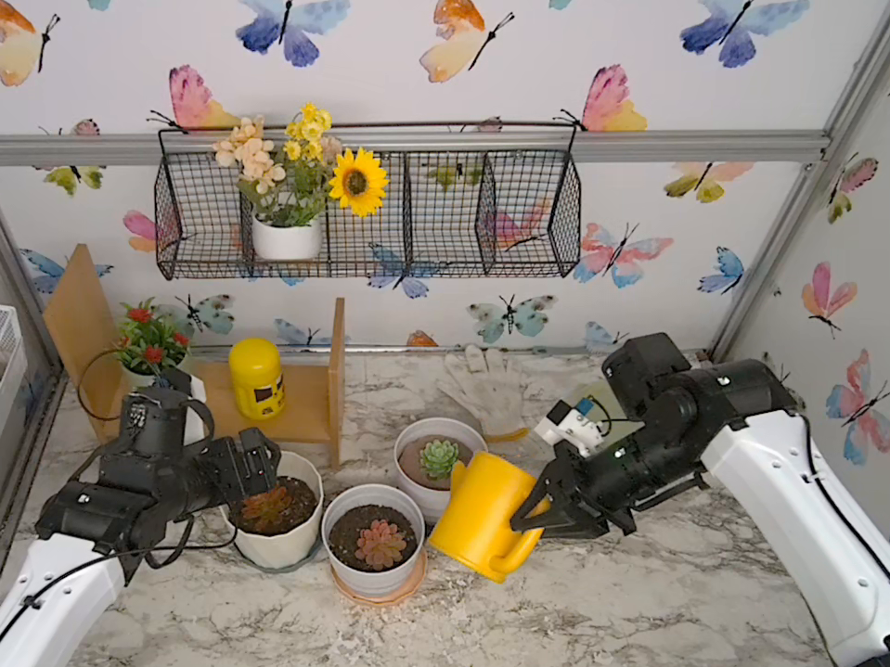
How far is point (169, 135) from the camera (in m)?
0.954
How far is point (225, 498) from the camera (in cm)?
70.4
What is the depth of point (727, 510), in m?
1.036
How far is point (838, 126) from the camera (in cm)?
92.3
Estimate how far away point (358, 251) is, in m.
1.130
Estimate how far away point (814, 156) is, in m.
0.959
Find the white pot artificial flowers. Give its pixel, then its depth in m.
(290, 180), 0.877 m
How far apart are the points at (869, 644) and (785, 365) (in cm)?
79.5
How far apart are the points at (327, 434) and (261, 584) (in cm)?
23.2
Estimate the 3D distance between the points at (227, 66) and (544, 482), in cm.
65.0
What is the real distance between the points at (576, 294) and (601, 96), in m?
0.334
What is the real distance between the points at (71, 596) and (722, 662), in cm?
80.1
